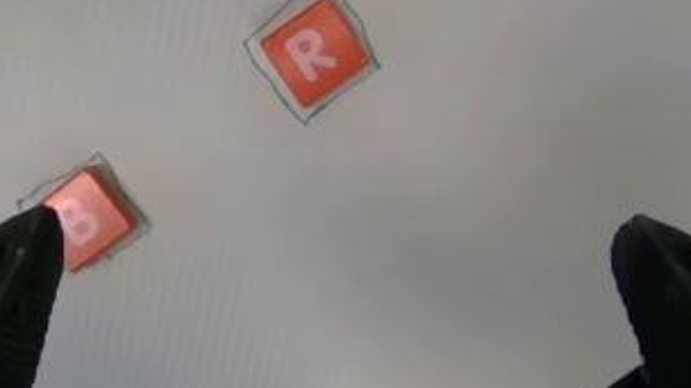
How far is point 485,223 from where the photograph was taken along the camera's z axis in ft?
0.987

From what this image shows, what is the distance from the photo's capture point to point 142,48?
0.279m

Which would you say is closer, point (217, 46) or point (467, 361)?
point (217, 46)

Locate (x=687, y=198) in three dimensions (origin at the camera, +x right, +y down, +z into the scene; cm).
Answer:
(13.7, 0.3, 31.1)

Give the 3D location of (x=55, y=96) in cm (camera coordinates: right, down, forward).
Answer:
(-11.1, -3.7, 27.6)

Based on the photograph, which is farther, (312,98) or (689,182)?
(689,182)

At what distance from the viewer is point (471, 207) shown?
300 millimetres

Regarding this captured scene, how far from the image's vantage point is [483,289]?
0.994 ft

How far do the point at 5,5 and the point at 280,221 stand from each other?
132 mm

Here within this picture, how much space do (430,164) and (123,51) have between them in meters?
0.126

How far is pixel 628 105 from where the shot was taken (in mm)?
304

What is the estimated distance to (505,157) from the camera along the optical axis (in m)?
0.300

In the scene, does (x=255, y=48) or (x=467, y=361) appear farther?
(x=467, y=361)

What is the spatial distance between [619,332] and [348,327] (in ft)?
0.369

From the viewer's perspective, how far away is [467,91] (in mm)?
295

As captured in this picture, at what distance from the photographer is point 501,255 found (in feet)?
0.993

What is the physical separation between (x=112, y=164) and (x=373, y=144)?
0.336 ft

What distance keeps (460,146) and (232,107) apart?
0.090m

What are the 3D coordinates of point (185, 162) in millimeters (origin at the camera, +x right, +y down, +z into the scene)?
(-63, -12, 285)

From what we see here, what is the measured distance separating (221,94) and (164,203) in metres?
0.048

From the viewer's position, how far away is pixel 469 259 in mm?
301
